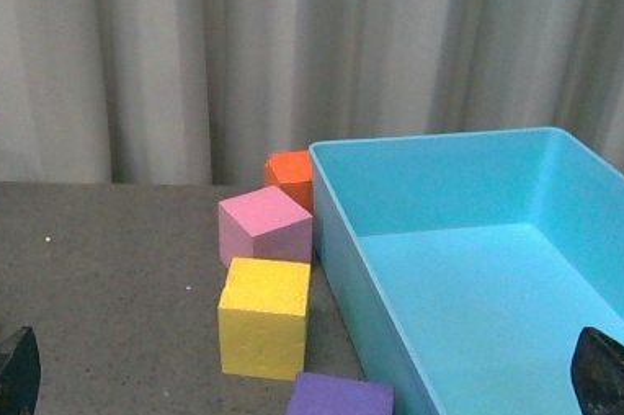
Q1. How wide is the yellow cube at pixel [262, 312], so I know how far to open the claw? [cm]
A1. 5.9 centimetres wide.

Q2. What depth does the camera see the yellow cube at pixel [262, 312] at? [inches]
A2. Maybe 17.3 inches.

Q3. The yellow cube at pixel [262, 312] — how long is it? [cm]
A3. That's around 8.5 centimetres.

